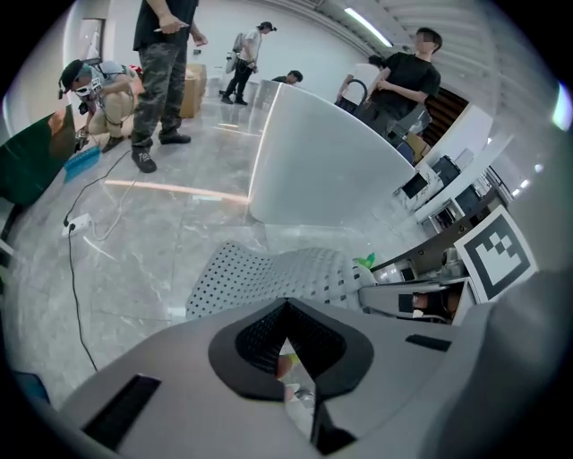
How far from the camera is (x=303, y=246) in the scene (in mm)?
706

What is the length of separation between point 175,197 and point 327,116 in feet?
2.486

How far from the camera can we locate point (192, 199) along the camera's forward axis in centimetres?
61.7

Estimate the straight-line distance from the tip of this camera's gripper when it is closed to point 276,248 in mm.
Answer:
535

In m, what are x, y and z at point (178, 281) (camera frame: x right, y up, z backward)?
(-0.400, -0.189, -0.415)

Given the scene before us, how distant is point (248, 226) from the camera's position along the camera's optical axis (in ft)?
2.143

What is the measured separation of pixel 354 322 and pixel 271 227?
0.651 metres

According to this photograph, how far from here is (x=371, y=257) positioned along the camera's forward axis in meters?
0.523

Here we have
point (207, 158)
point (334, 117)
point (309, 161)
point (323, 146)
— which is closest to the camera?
point (334, 117)

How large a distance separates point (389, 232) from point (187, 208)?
5.492 ft

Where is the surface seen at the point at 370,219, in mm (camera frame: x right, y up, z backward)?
(800, 109, -1144)

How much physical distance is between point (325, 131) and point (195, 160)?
0.870 m

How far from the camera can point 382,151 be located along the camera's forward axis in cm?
40.6

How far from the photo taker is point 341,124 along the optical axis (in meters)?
0.318

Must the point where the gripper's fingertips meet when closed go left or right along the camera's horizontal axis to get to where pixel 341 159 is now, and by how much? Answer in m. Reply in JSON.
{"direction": "right", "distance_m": 0.193}

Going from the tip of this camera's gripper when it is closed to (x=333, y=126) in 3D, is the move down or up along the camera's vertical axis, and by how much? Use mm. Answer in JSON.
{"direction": "up", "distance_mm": 357}

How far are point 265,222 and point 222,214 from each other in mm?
221

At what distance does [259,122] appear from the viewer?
1.559 meters

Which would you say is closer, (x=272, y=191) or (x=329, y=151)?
(x=329, y=151)

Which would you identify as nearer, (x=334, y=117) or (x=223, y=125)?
(x=334, y=117)

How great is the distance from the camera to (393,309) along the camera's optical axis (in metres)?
0.105

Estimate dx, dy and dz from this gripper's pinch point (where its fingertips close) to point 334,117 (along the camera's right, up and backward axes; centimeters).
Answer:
(13.1, 37.0, -19.1)

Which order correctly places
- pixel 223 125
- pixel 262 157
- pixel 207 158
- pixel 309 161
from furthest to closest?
pixel 223 125 → pixel 207 158 → pixel 262 157 → pixel 309 161

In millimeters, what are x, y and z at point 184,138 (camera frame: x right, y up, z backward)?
(-812, 751, -821)

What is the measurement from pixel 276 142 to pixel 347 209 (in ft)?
1.744

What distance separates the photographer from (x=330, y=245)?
0.783 metres

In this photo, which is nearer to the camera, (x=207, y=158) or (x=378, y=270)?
(x=378, y=270)
